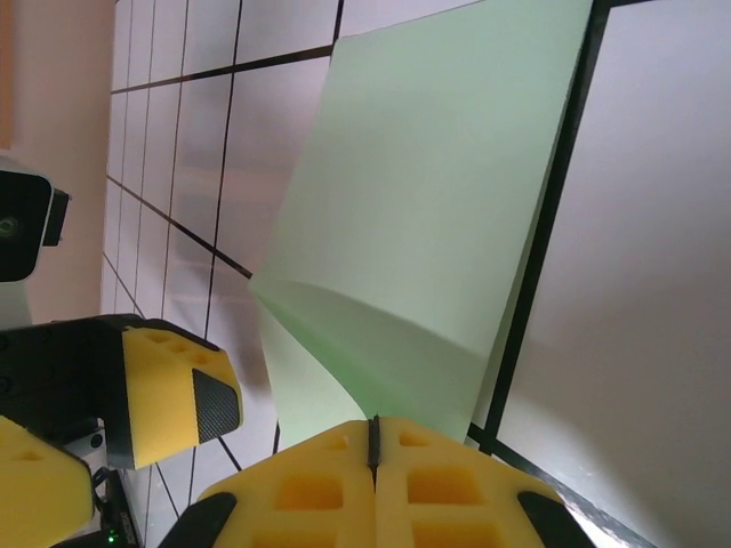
<question>Camera distance of point (460, 360) (inches)? A rough figure will do. Answer in a sentence.</question>
<answer>The estimated depth of point (460, 360) from the camera is 5 inches.</answer>
<question>Is point (573, 104) nearer the camera than point (46, 433), or is it the reverse? Answer in a sentence.</question>
<answer>Of point (573, 104) and point (46, 433), the camera is closer to point (573, 104).</answer>
<question>What's the length of the vector from point (573, 104) to point (448, 416) (inches)? A rough figure will do. Tell me briefly.</question>
<answer>Straight-line distance, point (573, 104) to point (448, 416): 3 inches.</answer>
<question>Which is farther from the spot the photo was taken from, point (448, 416) or point (691, 46)? Answer in a sentence.</question>
<answer>Of the pair point (448, 416) and point (691, 46), the one farther out is point (448, 416).</answer>
<question>Give the depth of point (80, 298) relative to the camera. In inches, please. A rough figure will do. Answer in a sentence.</question>
<answer>Measured from the camera, point (80, 298) is 24 inches away.</answer>
<question>So how far away from us is point (222, 357) in this picture (inches)? A rough figure will do. Answer in a sentence.</question>
<answer>From the viewpoint of this photo, point (222, 357) is 7 inches away.</answer>
<question>How far apart are point (46, 433) and point (80, 298) in real space, point to point (inches)? A rough figure will do. Answer in a sentence.</question>
<answer>The distance separating point (46, 433) and point (80, 298) is roughly 20 inches.</answer>
